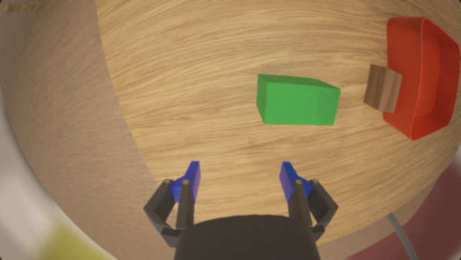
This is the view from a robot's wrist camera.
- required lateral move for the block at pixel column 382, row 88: right
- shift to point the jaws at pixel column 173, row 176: left: 5in, down: 4in
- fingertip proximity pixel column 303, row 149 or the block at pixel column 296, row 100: the block at pixel column 296, row 100
